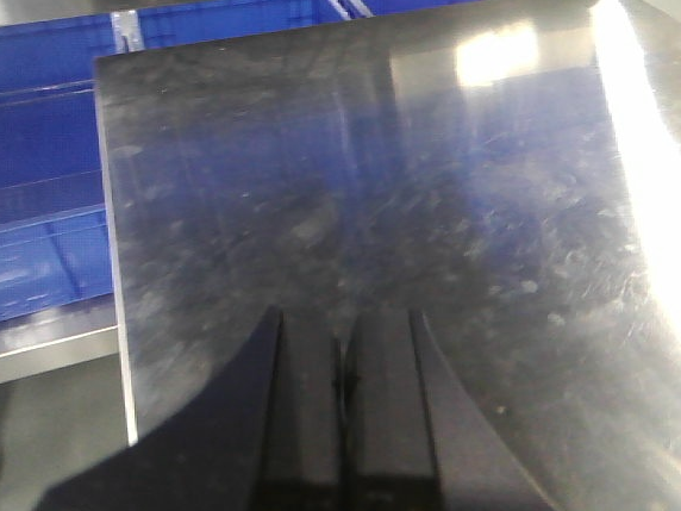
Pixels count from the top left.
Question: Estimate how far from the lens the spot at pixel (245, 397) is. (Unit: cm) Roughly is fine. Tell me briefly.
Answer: The spot at pixel (245, 397) appears at a camera distance of 9 cm.

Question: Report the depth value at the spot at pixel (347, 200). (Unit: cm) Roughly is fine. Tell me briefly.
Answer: From where the picture was taken, the spot at pixel (347, 200) is about 41 cm away.

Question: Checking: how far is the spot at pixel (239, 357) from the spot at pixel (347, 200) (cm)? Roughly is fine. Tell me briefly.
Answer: The spot at pixel (239, 357) and the spot at pixel (347, 200) are 32 cm apart.

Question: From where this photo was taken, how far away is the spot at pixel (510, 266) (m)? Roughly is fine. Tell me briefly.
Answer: The camera sees the spot at pixel (510, 266) at a depth of 0.37 m.

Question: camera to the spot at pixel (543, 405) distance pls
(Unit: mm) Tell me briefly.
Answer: From the viewpoint of this photo, the spot at pixel (543, 405) is 303 mm away.

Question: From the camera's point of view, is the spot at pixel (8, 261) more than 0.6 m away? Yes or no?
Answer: yes

